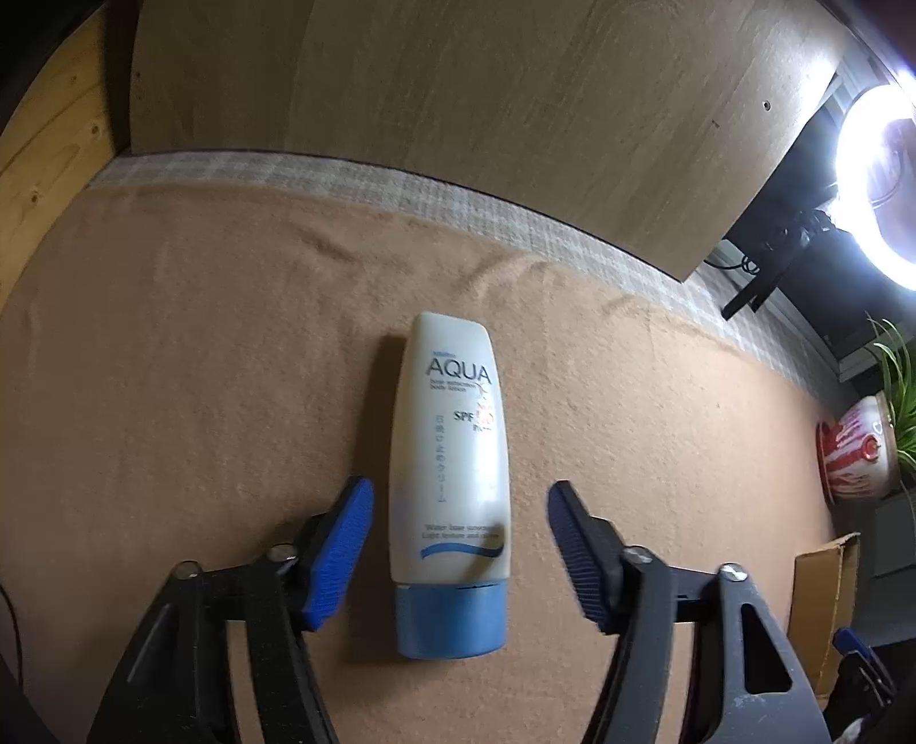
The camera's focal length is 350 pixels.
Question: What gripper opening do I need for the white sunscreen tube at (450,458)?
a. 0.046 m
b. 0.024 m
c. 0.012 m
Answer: a

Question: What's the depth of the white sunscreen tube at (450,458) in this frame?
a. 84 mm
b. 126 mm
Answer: b

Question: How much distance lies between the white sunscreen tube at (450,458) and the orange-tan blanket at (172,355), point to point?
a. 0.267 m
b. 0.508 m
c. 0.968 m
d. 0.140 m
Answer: d

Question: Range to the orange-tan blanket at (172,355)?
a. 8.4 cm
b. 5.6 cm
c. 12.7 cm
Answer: c

